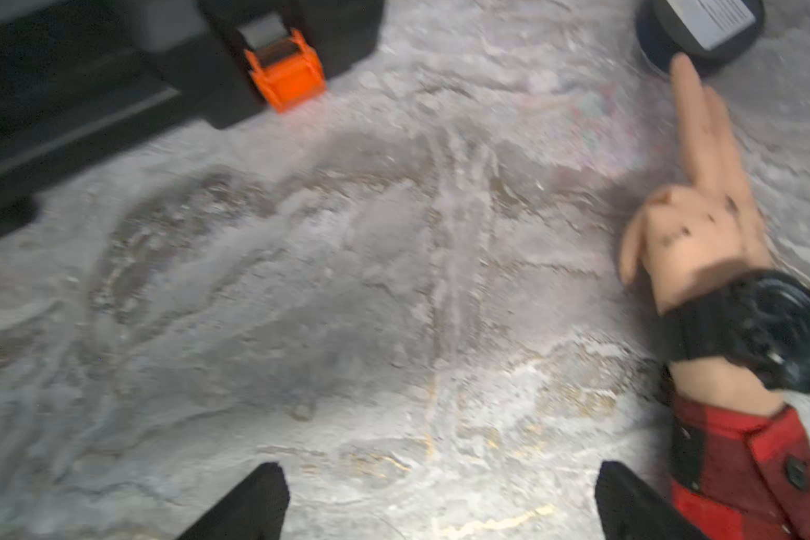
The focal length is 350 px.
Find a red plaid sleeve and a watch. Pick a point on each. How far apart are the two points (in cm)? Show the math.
Red plaid sleeve: at (750, 486), depth ≈ 16.0 cm
Watch: at (764, 323), depth ≈ 15.2 cm
Offset in the image plane ≈ 7.1 cm
Depth offset = 16.0 - 15.2 = 0.8 cm
Straight-line distance = √(offset in the image plane² + depth offset²) = √(7.1² + 0.8²) = 7.1 cm
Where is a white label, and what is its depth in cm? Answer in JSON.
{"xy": [712, 12], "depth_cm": 24.2}
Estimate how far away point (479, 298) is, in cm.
22.2
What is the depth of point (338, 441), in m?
0.20
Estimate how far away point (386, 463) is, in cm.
20.3
